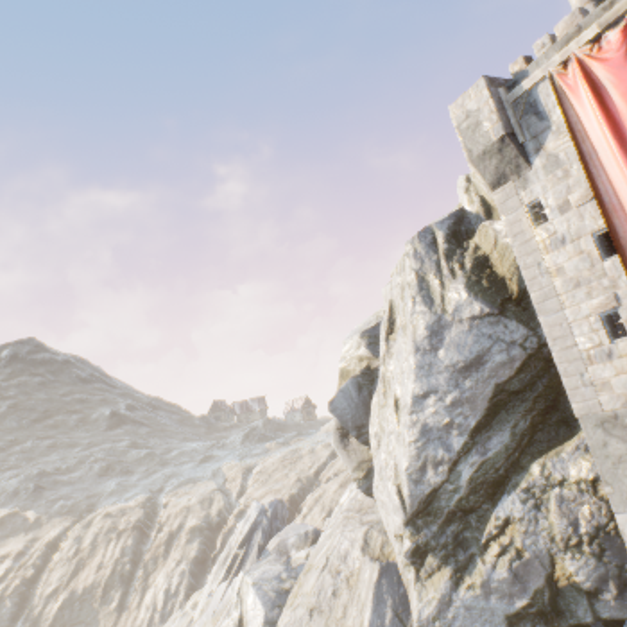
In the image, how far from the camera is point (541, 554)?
58.8 feet

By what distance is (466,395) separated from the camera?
63.5ft

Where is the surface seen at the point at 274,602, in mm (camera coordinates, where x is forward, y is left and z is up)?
(30543, 2128, -14425)

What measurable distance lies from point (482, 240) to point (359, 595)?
15.7m

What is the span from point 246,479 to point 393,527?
4692cm

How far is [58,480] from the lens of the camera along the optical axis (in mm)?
75623

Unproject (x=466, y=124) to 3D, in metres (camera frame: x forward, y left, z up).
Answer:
(16.78, -4.44, 5.63)

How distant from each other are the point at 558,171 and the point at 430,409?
28.8 ft

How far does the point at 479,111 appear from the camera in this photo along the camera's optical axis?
53.6 ft

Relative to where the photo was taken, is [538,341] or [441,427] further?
[441,427]

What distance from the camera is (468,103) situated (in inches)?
655

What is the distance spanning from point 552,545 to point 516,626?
2785mm

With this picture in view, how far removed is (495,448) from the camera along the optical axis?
62.0 feet

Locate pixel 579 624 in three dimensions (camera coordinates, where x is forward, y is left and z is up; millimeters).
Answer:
(17813, -7381, -8620)

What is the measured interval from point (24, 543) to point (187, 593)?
24054 millimetres

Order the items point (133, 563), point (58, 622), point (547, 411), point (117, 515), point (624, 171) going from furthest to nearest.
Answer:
1. point (117, 515)
2. point (133, 563)
3. point (58, 622)
4. point (547, 411)
5. point (624, 171)

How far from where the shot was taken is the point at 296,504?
5402 centimetres

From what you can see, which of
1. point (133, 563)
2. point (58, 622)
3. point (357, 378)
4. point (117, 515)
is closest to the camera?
point (357, 378)

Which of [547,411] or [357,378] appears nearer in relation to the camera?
[547,411]

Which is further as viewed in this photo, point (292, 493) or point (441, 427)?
point (292, 493)

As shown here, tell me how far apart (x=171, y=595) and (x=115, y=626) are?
14.9 feet

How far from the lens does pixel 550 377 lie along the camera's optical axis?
60.3 feet

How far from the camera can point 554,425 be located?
18.4m
